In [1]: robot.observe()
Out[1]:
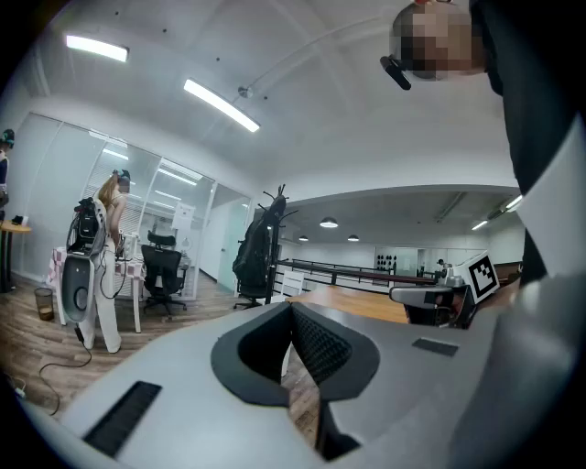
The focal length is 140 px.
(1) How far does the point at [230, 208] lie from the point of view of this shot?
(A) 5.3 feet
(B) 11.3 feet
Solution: (B)
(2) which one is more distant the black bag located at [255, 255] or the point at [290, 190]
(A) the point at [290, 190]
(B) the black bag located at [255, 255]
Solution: (A)
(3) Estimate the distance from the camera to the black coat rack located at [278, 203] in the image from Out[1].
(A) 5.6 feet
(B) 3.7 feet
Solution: (B)
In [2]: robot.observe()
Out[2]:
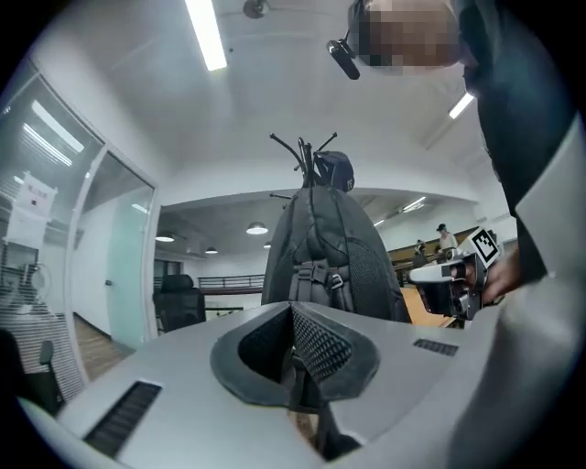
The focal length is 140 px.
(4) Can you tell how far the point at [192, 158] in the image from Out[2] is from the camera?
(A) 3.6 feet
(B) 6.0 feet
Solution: (B)
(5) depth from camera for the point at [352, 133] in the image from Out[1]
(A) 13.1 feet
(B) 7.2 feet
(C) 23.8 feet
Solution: (B)
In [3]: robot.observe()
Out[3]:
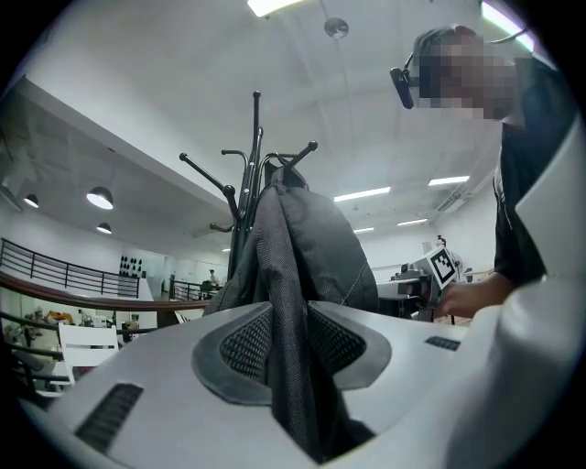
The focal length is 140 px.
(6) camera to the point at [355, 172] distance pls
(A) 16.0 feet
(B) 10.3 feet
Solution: (B)
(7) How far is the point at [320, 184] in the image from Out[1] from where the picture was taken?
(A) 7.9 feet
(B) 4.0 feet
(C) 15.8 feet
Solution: (A)
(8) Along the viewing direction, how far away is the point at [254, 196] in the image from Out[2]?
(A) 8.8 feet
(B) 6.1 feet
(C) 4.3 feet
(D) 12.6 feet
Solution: (B)
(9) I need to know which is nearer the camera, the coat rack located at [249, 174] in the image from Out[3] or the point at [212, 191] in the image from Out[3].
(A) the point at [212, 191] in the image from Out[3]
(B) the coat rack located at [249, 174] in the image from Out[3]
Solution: (B)
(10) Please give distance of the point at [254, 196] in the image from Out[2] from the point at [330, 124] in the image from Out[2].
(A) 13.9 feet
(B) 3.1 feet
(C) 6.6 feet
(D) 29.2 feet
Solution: (C)
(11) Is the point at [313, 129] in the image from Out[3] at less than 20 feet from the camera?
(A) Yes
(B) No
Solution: (A)
